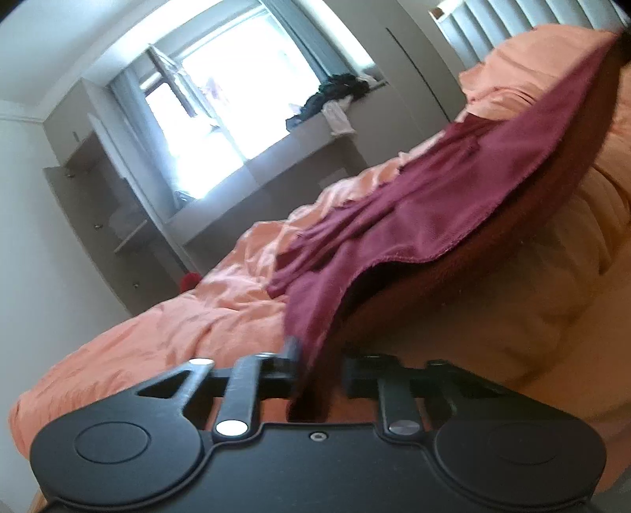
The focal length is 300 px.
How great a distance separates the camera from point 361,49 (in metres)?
1.663

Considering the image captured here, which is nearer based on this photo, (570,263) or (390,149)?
(570,263)

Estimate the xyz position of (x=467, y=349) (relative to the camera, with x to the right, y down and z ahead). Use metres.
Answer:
(0.084, 0.043, 0.151)

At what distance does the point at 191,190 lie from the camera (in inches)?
80.70

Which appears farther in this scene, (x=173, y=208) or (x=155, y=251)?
(x=155, y=251)

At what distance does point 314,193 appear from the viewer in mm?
2401

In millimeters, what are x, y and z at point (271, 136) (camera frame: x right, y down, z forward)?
(-441, -1244, 2473)

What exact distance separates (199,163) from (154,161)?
434 mm

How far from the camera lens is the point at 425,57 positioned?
1.660 meters

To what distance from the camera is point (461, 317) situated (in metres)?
0.155

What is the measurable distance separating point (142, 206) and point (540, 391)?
197.4 centimetres

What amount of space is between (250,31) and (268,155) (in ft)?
5.521

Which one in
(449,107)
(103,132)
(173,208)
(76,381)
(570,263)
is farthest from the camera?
(173,208)

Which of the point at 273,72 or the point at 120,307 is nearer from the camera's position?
the point at 120,307

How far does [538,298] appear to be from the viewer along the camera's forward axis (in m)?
0.152

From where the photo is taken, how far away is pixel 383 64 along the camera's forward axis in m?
1.668

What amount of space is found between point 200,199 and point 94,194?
42.84 inches

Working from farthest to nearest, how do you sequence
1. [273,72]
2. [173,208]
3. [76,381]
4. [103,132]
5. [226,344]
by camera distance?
[273,72] → [173,208] → [103,132] → [76,381] → [226,344]

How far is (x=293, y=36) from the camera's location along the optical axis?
1920 mm

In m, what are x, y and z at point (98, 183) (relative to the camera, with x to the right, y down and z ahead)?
(-1.942, -0.786, 1.964)

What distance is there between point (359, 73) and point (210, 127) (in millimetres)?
1354

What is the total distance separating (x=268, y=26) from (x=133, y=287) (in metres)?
2.703

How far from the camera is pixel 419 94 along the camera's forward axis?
1747 millimetres
